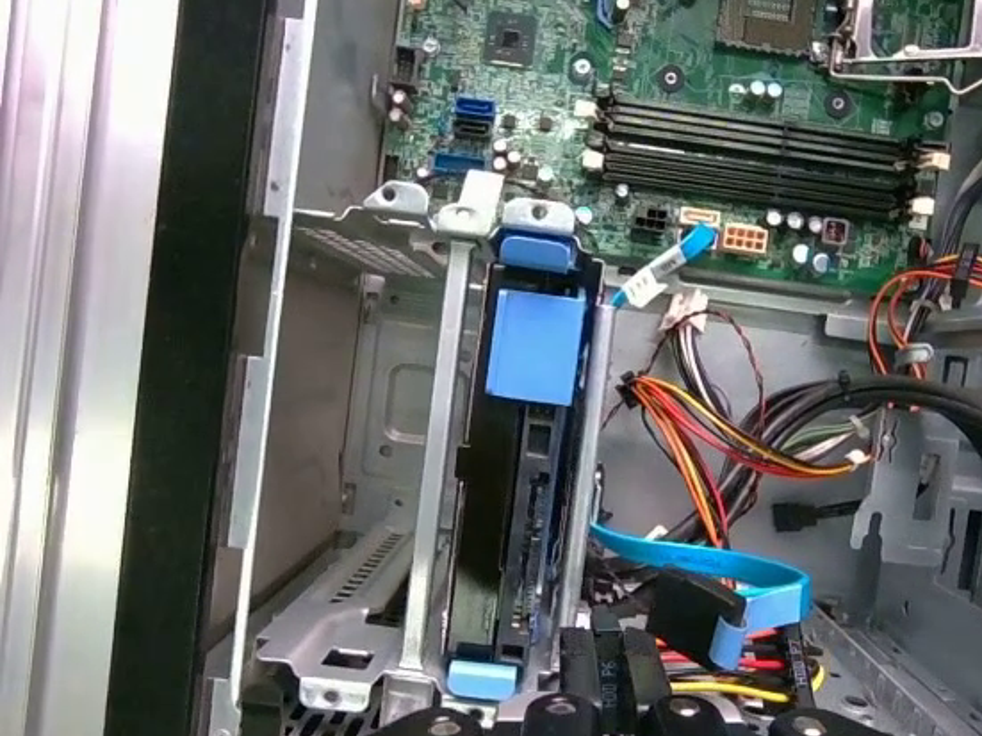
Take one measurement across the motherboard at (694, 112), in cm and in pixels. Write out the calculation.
Actual size ≈ 24.3 cm
Opposite edges: (390, 93), (946, 128)
Apparent size = √((946 - 390)² + (128 - 93)²) = 557 px
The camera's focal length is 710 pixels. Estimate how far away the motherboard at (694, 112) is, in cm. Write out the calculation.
Depth = focal length · actual size / apparent size = 710 · 24.3 / 557 = 31.0 cm
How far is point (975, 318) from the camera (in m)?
0.264
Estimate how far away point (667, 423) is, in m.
0.263
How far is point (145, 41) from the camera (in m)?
0.320
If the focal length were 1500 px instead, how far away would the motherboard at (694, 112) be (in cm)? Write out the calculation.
Depth = focal length · actual size / apparent size = 1500 · 24.3 / 557 = 65.4 cm
